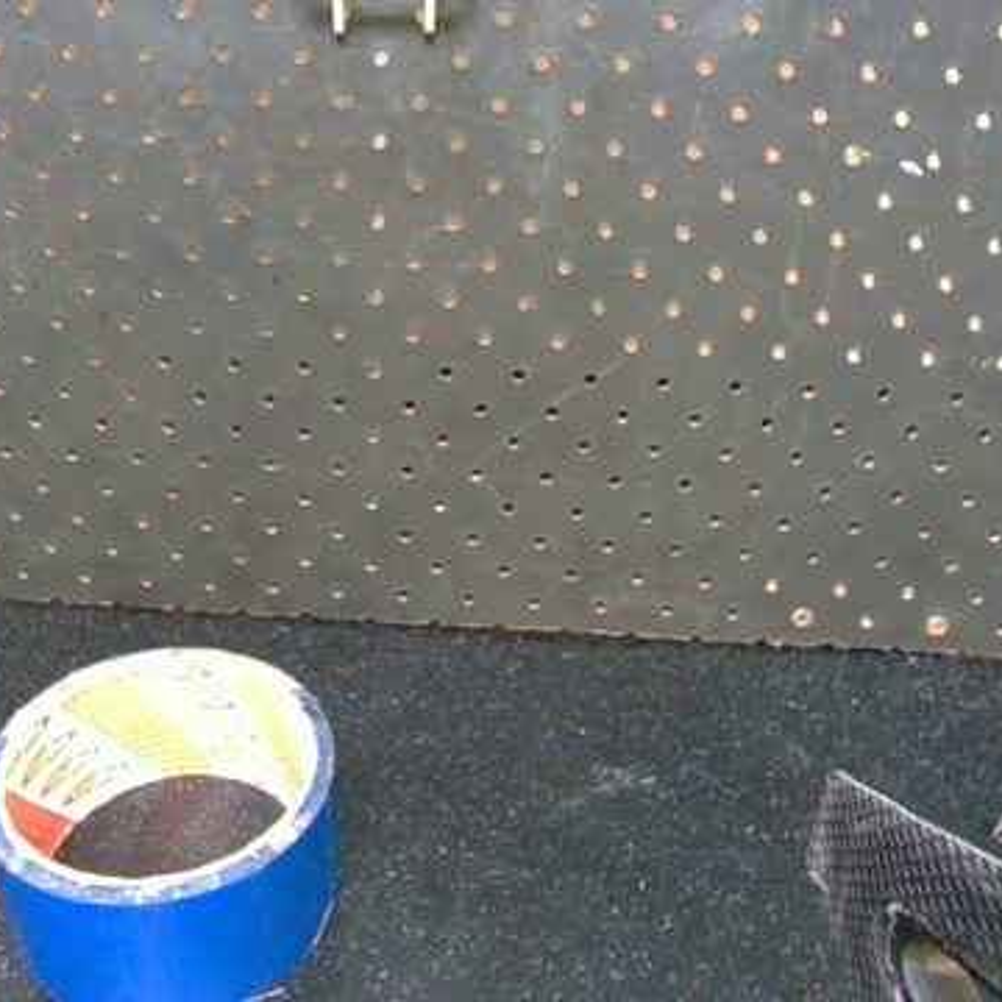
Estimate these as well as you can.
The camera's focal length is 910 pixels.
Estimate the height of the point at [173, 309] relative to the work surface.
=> 12.0cm.
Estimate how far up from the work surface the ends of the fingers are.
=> 15.4cm.
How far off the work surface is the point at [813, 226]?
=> 15.6cm.
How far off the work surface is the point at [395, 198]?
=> 16.0cm.
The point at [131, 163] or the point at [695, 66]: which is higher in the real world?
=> The point at [695, 66].
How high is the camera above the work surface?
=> 23.3cm.
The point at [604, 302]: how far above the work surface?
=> 12.9cm.
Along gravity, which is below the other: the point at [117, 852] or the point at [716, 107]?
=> The point at [117, 852].
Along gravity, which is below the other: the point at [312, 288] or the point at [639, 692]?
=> The point at [639, 692].
